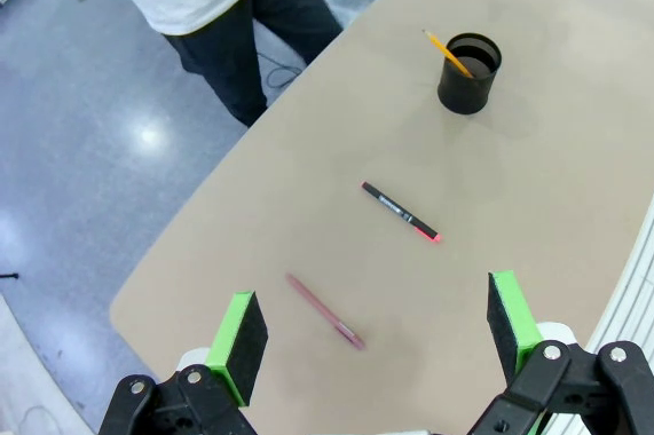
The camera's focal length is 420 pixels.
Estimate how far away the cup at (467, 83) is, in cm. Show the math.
Real size ≈ 12.6 cm
Opposite edges: (461, 114), (478, 34)
Size in pixels = √((478 − 461)² + (114 − 34)²) = 82 px
Depth = focal length × real size ÷ size in pixels = 420 × 12.6 ÷ 82 = 64.5 cm
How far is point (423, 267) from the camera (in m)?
0.553
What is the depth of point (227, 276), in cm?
55.7
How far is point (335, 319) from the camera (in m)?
0.526
